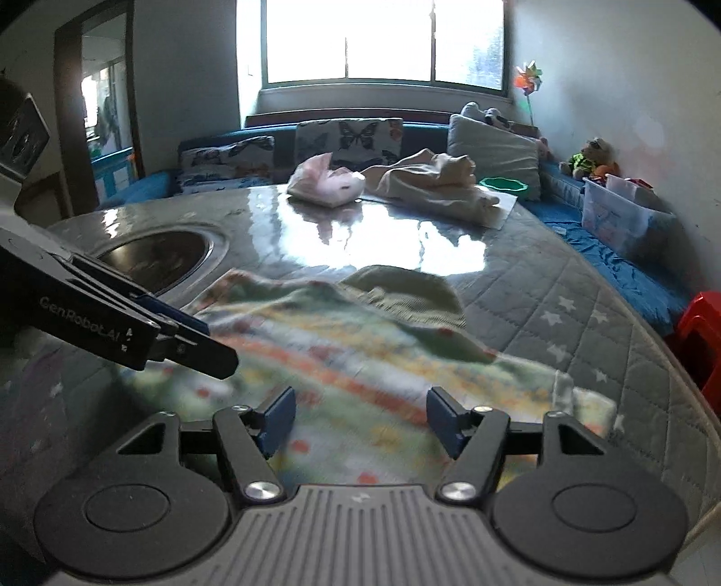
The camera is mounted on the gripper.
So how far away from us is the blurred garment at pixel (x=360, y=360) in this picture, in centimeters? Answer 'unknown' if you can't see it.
20.1 centimetres.
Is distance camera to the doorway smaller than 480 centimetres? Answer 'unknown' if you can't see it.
Yes.
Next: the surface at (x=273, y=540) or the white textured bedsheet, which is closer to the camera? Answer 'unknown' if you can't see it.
unknown
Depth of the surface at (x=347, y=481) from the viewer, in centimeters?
13.5 centimetres.
